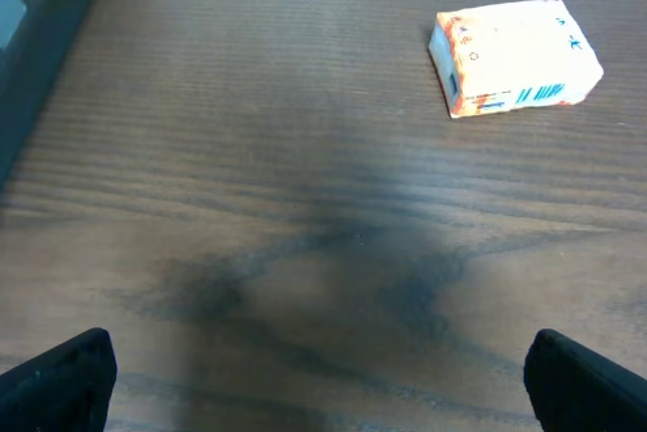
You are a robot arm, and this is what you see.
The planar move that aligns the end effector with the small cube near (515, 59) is 9.7 centimeters right and 4.4 centimeters up.
